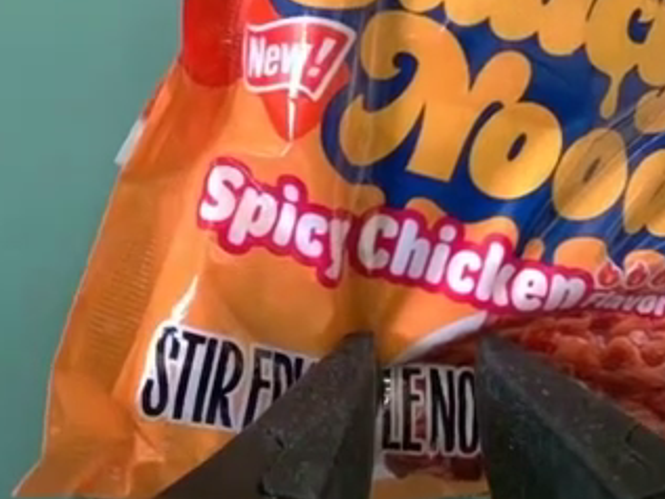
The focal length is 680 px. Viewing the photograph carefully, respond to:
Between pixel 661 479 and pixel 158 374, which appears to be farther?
pixel 158 374

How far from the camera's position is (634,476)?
6.2cm

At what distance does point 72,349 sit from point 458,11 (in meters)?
0.069

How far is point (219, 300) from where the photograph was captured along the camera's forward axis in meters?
0.091

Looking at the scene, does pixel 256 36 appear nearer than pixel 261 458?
No

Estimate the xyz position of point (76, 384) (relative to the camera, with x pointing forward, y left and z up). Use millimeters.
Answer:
(91, 34, -18)

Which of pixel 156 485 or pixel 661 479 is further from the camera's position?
pixel 156 485

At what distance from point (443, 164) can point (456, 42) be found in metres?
0.017

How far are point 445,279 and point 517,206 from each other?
1.5 centimetres

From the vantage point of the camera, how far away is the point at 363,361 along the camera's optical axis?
95 mm

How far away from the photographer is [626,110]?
9.7 centimetres

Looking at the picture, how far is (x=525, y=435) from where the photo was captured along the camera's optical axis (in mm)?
81

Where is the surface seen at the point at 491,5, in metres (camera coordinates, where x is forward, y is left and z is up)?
(0.091, -0.022, 0.033)

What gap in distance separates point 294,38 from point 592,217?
0.050 meters

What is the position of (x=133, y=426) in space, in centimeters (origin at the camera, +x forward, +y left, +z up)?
(9.0, 2.6, -2.3)

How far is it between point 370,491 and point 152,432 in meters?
0.033

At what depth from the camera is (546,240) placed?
9.8 cm

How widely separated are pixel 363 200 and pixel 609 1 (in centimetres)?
4.5

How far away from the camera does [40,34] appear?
0.385ft

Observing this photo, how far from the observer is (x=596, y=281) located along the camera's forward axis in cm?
9.9

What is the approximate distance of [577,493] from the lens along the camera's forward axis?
66mm
